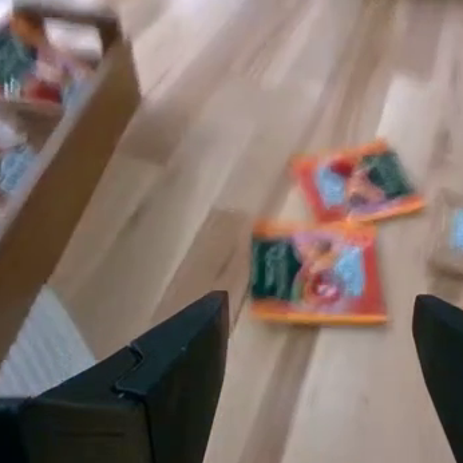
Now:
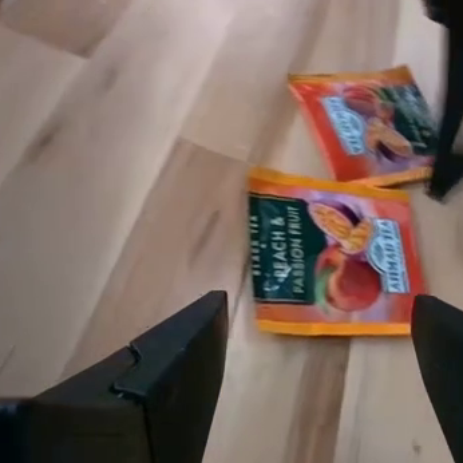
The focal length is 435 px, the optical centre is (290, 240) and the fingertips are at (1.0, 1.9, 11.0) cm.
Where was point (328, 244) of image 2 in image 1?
[305, 264]
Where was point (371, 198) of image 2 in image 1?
[343, 233]
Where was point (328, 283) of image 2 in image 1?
[303, 288]
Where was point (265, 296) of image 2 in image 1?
[259, 296]
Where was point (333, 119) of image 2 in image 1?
[320, 182]
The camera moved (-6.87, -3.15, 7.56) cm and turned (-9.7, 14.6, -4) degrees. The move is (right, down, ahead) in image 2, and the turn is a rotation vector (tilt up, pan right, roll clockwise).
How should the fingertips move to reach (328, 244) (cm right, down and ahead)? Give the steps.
In image 1: (305, 264)
Lens distortion: small
Without the rotation = (305, 264) rotated by (9.7, -14.6, 4) degrees = (193, 186)
Disparity in x = 193 − 328 = -135 px
Pixels from centre = 193 − 290 = -97 px
Depth = (focal length × move right − pixels from centre × move ahead) / disparity = (435 × (-6.87) − (-97) × 7.56) / (-135) = (-2988.45 − (-733.32)) / (-135) = -2255.13 / (-135) = 16.7 cm
Right of the camera = (x − centre x) × depth / focal length = (328 − 290) × 16.7 / 435 = 1.5 cm
Down from the camera = (y − centre y) × depth / focal length = (244 − 240) × 16.7 / 435 = 0.2 cm
Offset = (right, down, depth) − fingertips = (1.5, 0.2, 16.7) − (1.0, 1.9, 11.0) = (0.5, -1.7, 5.7) cm
Is that point where the fingertips would close? no
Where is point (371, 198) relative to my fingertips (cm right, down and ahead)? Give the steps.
In image 1: (343, 233)
Lens distortion: small
Without the rotation = (343, 233) rotated by (9.7, -14.6, 4) degrees = (234, 158)
Disparity in x = 234 − 371 = -137 px
Pixels from centre = 234 − 290 = -56 px
Depth = (focal length × move right − pixels from centre × move ahead) / disparity = (435 × (-6.87) − (-56) × 7.56) / (-137) = (-2988.45 − (-423.36)) / (-137) = -2565.09 / (-137) = 18.7 cm
Right of the camera = (x − centre x) × depth / focal length = (371 − 290) × 18.7 / 435 = 3.5 cm
Down from the camera = (y − centre y) × depth / focal length = (198 − 240) × 18.7 / 435 = -1.8 cm
Offset = (right, down, depth) − fingertips = (3.5, -1.8, 18.7) − (1.0, 1.9, 11.0) = (2.5, -3.7, 7.7) cm
Is that point where the fingertips would close? no
